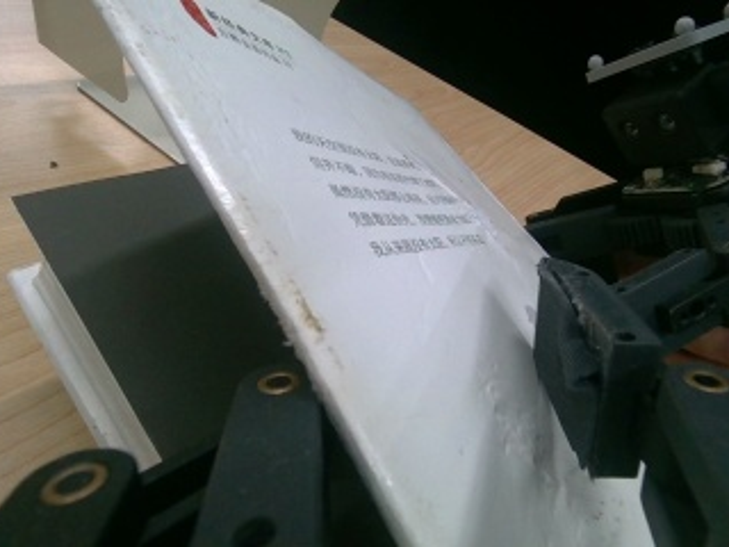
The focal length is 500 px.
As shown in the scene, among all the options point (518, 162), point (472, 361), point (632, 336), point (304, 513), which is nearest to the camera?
point (304, 513)

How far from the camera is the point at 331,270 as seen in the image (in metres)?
0.08

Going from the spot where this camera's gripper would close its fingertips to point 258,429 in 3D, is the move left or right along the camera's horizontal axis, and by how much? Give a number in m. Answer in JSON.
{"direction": "left", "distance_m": 0.034}

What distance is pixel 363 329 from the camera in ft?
0.24

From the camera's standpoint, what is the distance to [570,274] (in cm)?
9.5

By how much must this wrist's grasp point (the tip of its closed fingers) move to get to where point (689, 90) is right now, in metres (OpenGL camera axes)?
(0.091, 0.071, -0.047)

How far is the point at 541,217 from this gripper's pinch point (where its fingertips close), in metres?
0.14

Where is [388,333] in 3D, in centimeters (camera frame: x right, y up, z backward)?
(0.4, -1.0, -7.9)

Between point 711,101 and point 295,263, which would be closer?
point 295,263

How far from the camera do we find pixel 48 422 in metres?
0.16

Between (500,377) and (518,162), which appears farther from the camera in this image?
(518,162)

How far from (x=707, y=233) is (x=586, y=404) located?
111 mm

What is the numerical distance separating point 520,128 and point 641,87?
0.33 meters

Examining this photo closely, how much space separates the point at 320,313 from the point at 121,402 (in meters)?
0.06

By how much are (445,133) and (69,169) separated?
0.28 meters

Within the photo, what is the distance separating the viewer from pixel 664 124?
17.1 centimetres

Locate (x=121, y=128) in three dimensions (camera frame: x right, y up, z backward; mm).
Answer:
(-134, 81, -289)

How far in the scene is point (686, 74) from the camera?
0.541 ft

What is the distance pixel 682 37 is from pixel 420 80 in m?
0.37

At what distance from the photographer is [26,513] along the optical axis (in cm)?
5.3

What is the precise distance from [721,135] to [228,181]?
0.574 ft

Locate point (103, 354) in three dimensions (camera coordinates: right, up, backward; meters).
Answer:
(-0.053, -0.017, -0.106)

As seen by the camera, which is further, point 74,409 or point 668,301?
point 74,409

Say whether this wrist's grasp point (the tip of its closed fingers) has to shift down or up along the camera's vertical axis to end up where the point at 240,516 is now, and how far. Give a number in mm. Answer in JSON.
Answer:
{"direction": "down", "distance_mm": 16}

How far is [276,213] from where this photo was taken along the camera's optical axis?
78 millimetres

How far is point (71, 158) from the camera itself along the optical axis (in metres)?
0.26

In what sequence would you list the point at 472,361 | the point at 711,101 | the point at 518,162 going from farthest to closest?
the point at 518,162, the point at 711,101, the point at 472,361
